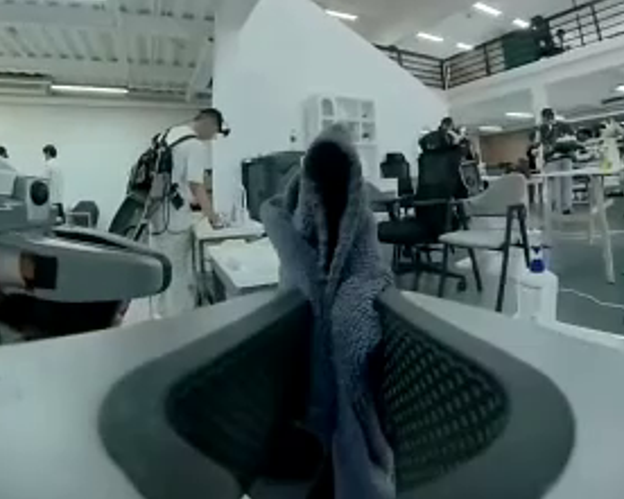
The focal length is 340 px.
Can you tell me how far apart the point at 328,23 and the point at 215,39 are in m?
2.028

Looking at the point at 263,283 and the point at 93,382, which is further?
the point at 263,283

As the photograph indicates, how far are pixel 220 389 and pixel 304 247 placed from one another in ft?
0.158

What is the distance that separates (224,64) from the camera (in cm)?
304.5

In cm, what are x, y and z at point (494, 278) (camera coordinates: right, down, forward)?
(131.0, 27.6, 238.3)

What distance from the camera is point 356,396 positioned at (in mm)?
116

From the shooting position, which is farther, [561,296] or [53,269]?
[561,296]

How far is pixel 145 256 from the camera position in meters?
0.205

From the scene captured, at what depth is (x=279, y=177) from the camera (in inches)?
114.44

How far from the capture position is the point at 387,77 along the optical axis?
4.669 meters

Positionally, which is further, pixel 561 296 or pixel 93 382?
pixel 561 296

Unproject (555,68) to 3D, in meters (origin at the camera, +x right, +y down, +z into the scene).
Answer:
(4.494, -3.001, 4.694)

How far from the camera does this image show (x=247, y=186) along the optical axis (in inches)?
127.47

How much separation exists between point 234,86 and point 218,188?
1079 mm

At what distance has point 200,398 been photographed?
0.082 metres

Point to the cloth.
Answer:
(338, 242)

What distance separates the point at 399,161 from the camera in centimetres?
473.4

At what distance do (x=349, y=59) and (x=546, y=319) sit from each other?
464.8 cm
